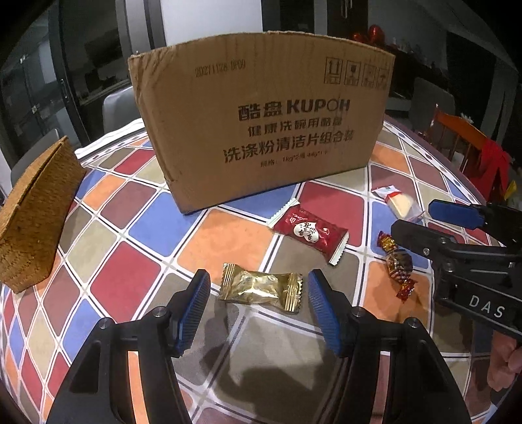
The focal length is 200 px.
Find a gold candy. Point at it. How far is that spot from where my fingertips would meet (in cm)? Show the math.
Where the fingertips would meet: pixel (258, 273), depth ~ 13.1 cm
Gold candy: pixel (260, 289), depth ~ 13.1 cm
Ahead = object depth - fingertip depth = 13.1 - 13.1 = 0.0 cm
Right of the fingertips ~ 0.1 cm
Down from the fingertips ~ 1.1 cm
Total distance = sqrt(ahead**2 + right**2 + down**2) = sqrt(0.0**2 + 0.1**2 + 1.1**2) = 1.1 cm
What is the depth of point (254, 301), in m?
0.131
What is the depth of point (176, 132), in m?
0.122
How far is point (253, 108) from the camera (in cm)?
12.8
